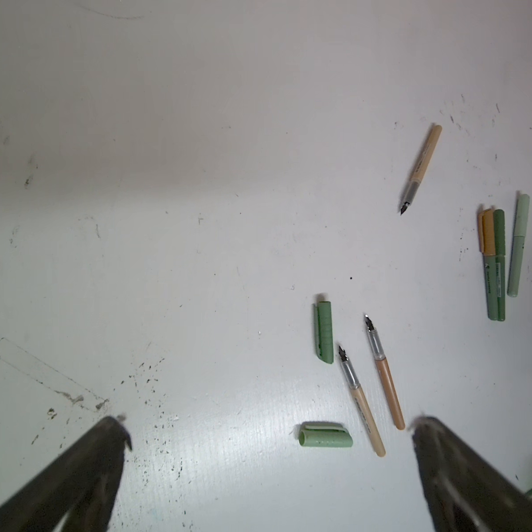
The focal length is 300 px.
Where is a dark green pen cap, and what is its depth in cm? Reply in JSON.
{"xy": [323, 307], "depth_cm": 29.7}
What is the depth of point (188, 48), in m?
0.269
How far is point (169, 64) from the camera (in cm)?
26.3
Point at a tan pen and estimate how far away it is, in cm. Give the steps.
Position in the image: (356, 389)
Opposite edges: (338, 346), (383, 456)
Size in pixels = √((383 − 338)² + (456 − 346)²) = 119 px
Real size ≈ 12.5 cm
Distance from the camera = focal length × real size ÷ size in pixels = 300 × 12.5 ÷ 119 = 31.5 cm
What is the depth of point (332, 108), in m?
0.323
